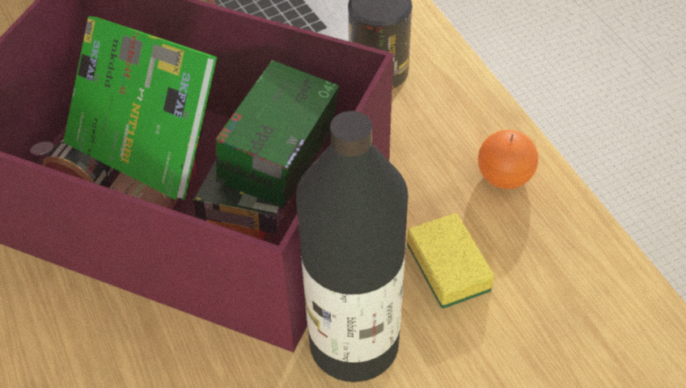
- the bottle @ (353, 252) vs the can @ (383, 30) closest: the bottle
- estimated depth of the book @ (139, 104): 89.0 cm
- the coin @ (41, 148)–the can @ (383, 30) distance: 39.8 cm
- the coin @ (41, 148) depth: 99.6 cm
